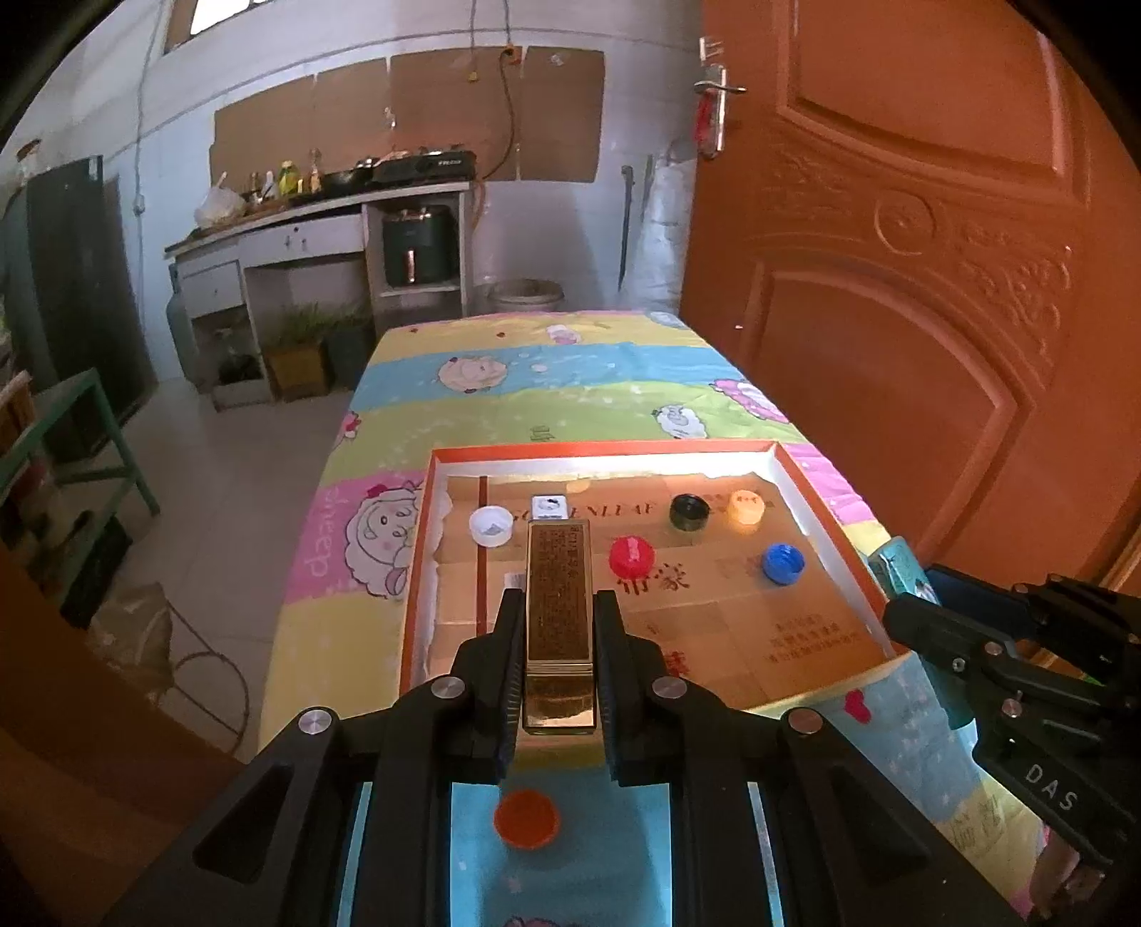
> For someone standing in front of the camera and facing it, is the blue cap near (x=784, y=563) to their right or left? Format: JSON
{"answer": "left"}
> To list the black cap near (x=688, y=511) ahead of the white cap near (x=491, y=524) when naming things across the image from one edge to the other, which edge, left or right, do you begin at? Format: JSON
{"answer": "right"}
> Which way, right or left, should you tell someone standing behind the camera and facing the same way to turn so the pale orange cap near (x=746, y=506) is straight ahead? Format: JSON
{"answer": "right"}
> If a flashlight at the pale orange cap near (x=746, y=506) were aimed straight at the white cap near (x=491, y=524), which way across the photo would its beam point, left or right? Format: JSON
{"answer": "left"}
